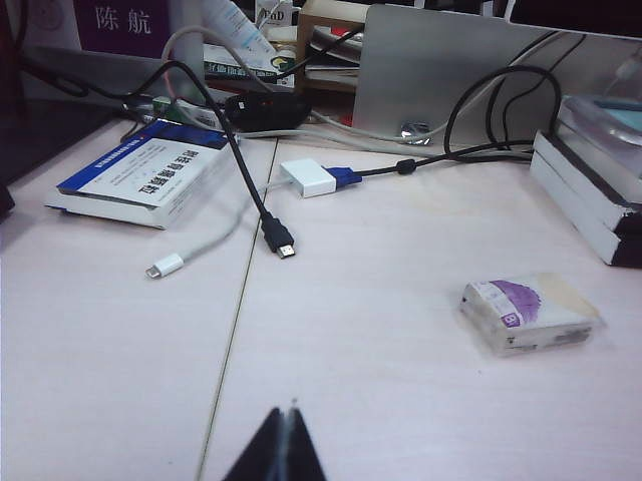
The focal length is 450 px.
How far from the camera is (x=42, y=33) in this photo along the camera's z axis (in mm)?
539

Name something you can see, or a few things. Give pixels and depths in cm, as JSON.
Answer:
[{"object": "white-and-blue adapter", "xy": [319, 177], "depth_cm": 48.3}, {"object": "black plug", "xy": [279, 242], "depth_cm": 38.1}, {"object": "packet", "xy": [531, 311], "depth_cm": 30.5}, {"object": "blue-and-white box", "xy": [140, 184], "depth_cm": 41.0}]

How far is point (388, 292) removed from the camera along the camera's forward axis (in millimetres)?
355

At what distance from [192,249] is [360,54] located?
39.8 cm

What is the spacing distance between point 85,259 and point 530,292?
33.1cm

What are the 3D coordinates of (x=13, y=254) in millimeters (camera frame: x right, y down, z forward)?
(-241, 9, 348)

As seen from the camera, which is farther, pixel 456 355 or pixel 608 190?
pixel 608 190

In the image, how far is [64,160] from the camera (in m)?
0.483

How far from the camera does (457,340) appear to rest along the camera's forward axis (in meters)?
0.318

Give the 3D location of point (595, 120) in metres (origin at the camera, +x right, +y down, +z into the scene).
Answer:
(0.275, -0.125, 0.474)

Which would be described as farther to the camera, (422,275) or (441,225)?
(441,225)

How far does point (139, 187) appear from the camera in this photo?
0.405 m

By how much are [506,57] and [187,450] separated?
54.9cm

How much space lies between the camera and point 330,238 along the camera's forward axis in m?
0.410

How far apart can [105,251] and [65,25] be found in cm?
34.2

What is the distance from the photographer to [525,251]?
0.426 m

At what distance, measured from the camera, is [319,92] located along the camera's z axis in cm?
68.3

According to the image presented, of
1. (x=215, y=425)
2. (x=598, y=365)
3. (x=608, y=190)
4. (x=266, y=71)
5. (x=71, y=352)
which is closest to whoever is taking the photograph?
(x=215, y=425)
